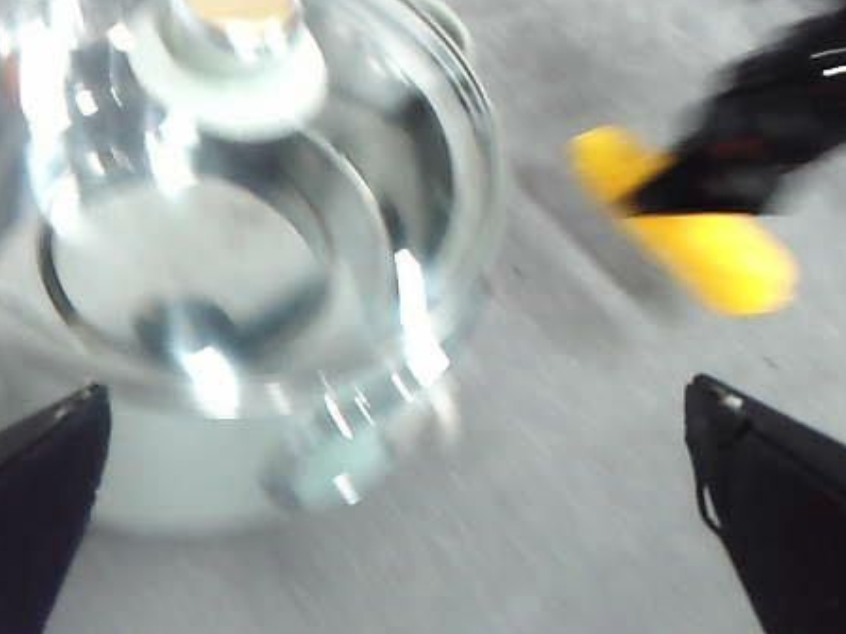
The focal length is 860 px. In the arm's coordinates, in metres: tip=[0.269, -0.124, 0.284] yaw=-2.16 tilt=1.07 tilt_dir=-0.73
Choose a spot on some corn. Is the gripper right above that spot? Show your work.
Corn: pixel (690, 236)
Spot straight below the gripper: below the picture
Offset right in the picture ≈ 0.197 m
Offset up in the picture ≈ 0.216 m
Picture right, in the arm's axes = (cos(yaw), sin(yaw)) = (cos(-2.16), sin(-2.16)) = (-0.556, -0.831)
Picture up, in the arm's axes = (-sin(yaw), cos(yaw)) = (0.831, -0.556)
Move = offset right × picture right + offset up × picture up = 0.197 × (-0.556, -0.831) + 0.216 × (0.831, -0.556) = (0.070, -0.284) m
Goal = tip + move = (0.269, -0.124) + (0.070, -0.284) = (0.339, -0.408) m
Distance to move = √(0.070² + (-0.284)²) = 0.292 m
Lined up (within 0.02 m)? 0.292 ≥ 0.02, so no
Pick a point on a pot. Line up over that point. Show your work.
Pot: pixel (189, 440)
Spot straight below the gripper: below the picture
Offset right in the picture ≈ -0.033 m
Offset up in the picture ≈ 0.066 m
Picture right, in the arm's axes = (cos(yaw), sin(yaw)) = (cos(-2.16), sin(-2.16)) = (-0.556, -0.831)
Picture up, in the arm's axes = (-sin(yaw), cos(yaw)) = (0.831, -0.556)
Move = offset right × picture right + offset up × picture up = -0.033 × (-0.556, -0.831) + 0.066 × (0.831, -0.556) = (0.073, -0.009) m
Goal = tip + move = (0.269, -0.124) + (0.073, -0.009) = (0.342, -0.133) m
Distance to move = √(0.073² + (-0.009)²) = 0.074 m
Already lined up (within 0.02 m)? 0.074 ≥ 0.02, so no
